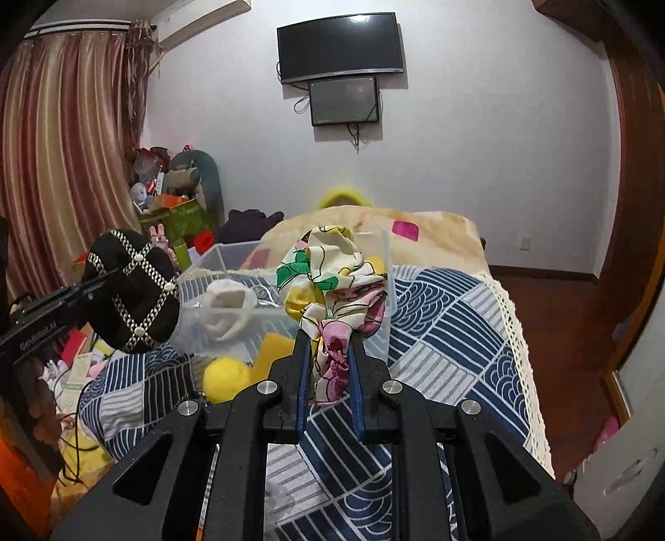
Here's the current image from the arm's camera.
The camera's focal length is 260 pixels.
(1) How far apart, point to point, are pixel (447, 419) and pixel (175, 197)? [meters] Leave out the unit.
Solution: 1.790
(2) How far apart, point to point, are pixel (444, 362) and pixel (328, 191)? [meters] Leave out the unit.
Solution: 1.513
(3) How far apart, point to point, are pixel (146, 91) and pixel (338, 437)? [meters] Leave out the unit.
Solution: 2.597
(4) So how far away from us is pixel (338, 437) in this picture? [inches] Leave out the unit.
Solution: 6.8
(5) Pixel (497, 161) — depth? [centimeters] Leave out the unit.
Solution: 118.8
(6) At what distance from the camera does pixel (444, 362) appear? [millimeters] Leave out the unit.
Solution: 206
